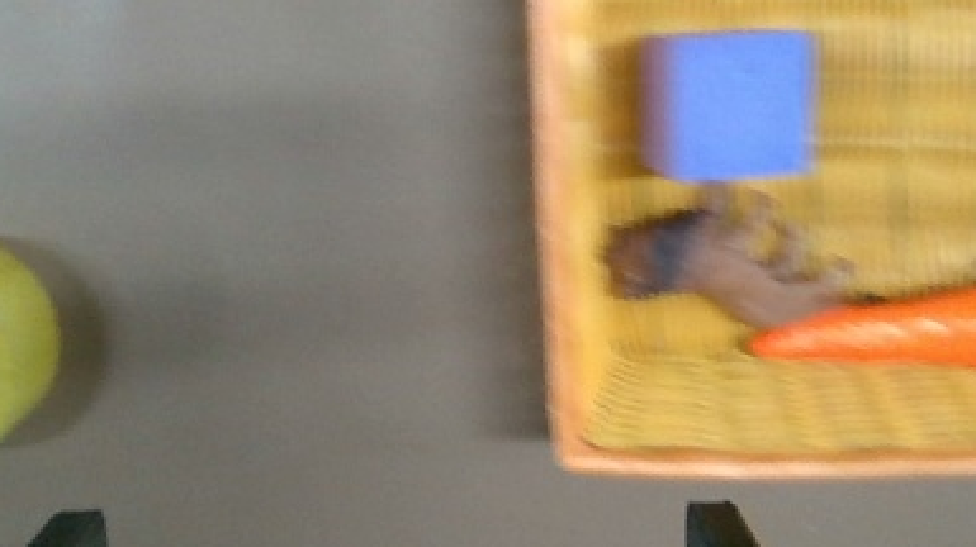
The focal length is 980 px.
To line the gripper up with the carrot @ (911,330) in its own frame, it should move 22.7 cm right and 5.6 cm down.
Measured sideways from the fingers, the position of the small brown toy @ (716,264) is 13.0 cm right.
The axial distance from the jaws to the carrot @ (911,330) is 29.9 cm.
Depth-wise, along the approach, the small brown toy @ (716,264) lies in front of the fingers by 29.4 cm.
